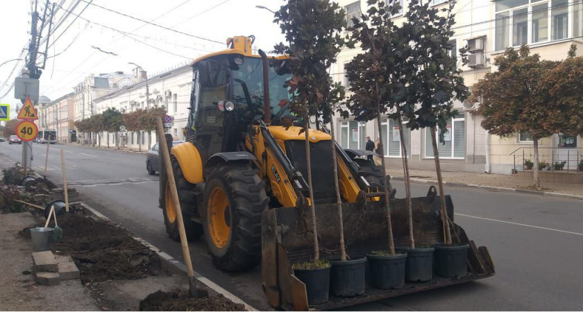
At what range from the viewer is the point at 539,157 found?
63.5 feet

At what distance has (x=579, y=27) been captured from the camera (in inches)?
707

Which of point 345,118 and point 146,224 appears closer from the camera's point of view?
point 345,118

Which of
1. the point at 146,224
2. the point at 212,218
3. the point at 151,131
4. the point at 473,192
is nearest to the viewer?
the point at 212,218

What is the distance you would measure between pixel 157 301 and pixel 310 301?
150 cm

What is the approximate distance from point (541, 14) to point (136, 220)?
17.4 m

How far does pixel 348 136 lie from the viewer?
98.1 ft

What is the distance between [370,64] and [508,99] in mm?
13066

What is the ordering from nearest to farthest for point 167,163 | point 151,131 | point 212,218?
point 167,163 < point 212,218 < point 151,131

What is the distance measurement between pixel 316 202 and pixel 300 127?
132 centimetres

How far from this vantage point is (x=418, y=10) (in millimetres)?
5305

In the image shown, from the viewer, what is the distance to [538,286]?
562cm

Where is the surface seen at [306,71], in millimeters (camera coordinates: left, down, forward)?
(-159, -897, 4969)

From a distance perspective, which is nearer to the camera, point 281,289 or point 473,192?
point 281,289

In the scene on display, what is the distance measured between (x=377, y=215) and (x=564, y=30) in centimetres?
1700

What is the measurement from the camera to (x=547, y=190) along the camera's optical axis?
16000 mm

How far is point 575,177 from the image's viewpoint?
674 inches

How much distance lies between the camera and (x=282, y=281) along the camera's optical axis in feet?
15.1

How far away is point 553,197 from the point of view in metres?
15.0

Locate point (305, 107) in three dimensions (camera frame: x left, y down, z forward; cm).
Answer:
(-15, -51, 489)

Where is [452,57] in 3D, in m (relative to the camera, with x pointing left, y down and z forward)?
(-1.81, -1.10, 5.24)

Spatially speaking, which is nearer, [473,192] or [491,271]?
[491,271]

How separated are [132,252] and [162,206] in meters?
1.95
